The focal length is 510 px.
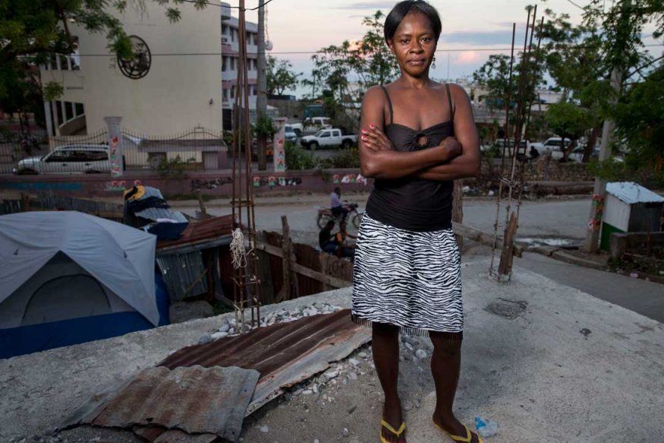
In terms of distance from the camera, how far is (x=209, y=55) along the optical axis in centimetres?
2061

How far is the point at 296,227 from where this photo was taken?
549 inches

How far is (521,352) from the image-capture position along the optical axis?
3189mm

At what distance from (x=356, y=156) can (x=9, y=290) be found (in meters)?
15.1

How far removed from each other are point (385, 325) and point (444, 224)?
506 millimetres

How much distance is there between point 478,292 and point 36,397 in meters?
3.09

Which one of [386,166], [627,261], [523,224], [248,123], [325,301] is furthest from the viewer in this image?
[523,224]

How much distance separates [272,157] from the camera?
20651 millimetres

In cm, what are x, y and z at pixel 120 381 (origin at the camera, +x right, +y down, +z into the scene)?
(-110, 83, 271)

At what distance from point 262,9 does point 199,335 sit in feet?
56.8

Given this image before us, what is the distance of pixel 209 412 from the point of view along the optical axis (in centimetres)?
229

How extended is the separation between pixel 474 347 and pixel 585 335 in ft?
2.72

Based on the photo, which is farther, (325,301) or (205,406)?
(325,301)

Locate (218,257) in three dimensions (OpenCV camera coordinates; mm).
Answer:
(-1978, 624, 9063)

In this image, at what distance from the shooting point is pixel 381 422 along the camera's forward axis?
7.91ft

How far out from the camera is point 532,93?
608cm

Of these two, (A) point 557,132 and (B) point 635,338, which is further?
(A) point 557,132

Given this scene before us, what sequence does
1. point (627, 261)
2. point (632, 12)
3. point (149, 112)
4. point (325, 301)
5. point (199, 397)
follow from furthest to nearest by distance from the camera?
1. point (149, 112)
2. point (627, 261)
3. point (632, 12)
4. point (325, 301)
5. point (199, 397)

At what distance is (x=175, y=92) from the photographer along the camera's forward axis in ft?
67.6

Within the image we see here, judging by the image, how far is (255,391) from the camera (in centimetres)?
245

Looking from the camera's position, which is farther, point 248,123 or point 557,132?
point 557,132

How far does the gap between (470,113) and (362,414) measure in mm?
1505

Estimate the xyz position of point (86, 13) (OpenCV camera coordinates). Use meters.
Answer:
(-7.26, -6.15, 15.35)
